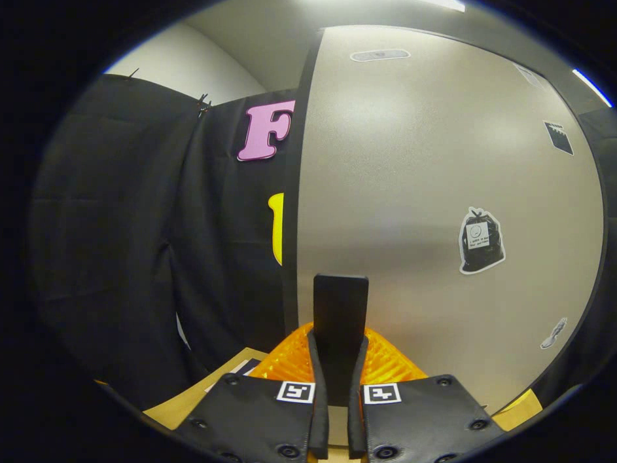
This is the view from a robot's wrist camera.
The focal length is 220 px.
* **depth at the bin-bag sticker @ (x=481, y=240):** 0.107 metres.
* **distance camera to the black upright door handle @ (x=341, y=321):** 0.103 metres.
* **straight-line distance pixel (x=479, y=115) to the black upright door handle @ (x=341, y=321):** 0.203 metres.
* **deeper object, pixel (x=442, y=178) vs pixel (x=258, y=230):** Pixel (x=258, y=230).
